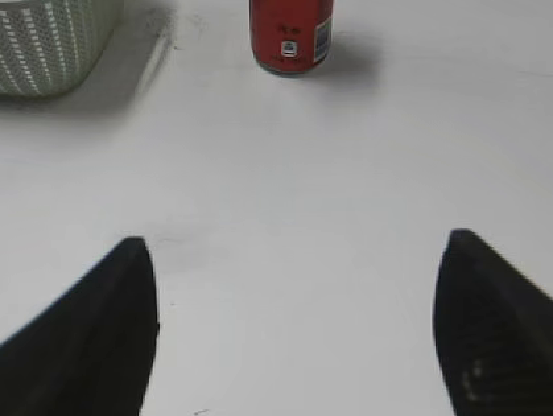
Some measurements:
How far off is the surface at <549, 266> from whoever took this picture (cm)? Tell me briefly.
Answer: Somewhere near 35.0 cm.
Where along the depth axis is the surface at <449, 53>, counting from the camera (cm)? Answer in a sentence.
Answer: Its depth is about 44.4 cm.
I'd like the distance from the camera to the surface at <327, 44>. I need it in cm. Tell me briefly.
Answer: Around 42.5 cm.
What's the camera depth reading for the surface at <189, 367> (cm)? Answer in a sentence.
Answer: The camera is 31.9 cm from the surface at <189, 367>.
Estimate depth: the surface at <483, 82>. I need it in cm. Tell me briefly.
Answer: Roughly 42.8 cm.
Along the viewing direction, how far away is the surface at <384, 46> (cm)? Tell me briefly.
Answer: Somewhere near 44.7 cm.
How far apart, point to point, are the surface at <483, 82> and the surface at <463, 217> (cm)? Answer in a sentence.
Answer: They're about 11.3 cm apart.
